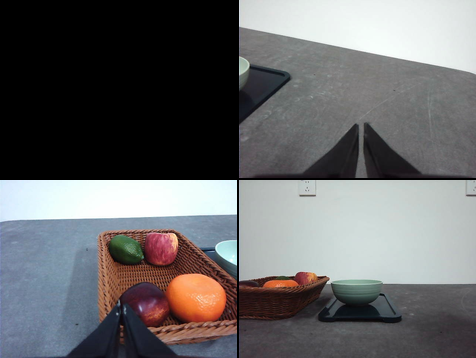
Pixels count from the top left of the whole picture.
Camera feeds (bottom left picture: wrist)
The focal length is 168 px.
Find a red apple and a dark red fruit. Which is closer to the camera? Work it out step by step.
Red apple: at (161, 248), depth: about 33.0 cm
Dark red fruit: at (145, 303), depth: about 19.6 cm
Comparison: 19.6 < 33.0
Closer to the camera: dark red fruit
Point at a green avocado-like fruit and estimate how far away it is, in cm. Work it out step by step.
Location: (126, 249)
Endpoints: (109, 243), (144, 258)
Span in pixels = sqrt((144 - 109)^2 + (258 - 243)^2) = 38 px
Actual span: about 8.2 cm
Depth = focal length * actual span / span in pixels = 168 * 8.2 / 38 = 36.3 cm
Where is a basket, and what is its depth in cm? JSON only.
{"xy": [107, 291], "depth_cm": 21.7}
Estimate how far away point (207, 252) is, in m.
0.448
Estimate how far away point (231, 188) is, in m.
0.709
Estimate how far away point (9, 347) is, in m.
0.217
